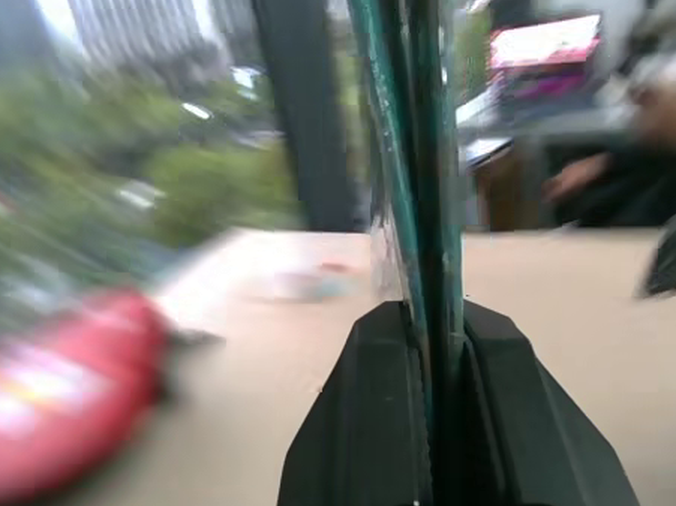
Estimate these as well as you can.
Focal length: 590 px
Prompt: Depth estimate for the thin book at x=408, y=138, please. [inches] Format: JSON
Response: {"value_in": 3.0}

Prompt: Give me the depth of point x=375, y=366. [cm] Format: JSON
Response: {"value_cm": 7.0}

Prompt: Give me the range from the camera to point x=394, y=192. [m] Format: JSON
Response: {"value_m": 0.076}

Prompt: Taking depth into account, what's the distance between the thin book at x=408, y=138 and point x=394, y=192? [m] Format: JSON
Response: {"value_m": 0.007}

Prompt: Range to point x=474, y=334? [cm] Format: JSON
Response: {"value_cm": 7.5}

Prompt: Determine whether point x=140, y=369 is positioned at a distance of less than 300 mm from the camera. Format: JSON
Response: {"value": false}

